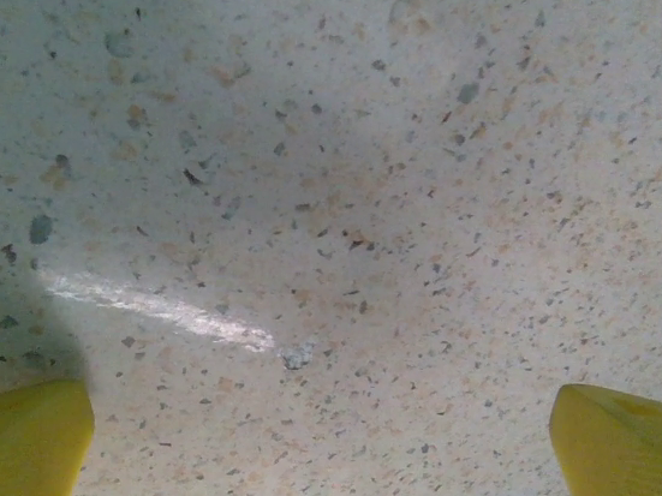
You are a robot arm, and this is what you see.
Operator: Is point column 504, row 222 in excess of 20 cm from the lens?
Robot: nope
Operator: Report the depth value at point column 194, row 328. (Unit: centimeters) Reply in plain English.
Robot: Measured from the camera, point column 194, row 328 is 9.9 cm away.
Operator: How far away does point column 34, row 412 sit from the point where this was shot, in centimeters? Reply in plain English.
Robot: The image puts point column 34, row 412 at a depth of 7.6 cm.
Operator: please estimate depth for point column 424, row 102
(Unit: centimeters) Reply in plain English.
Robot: The estimated depth of point column 424, row 102 from the camera is 9.4 cm.
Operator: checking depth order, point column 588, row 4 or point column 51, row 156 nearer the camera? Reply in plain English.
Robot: From the camera's viewpoint, the closer of point column 588, row 4 and point column 51, row 156 is point column 51, row 156.
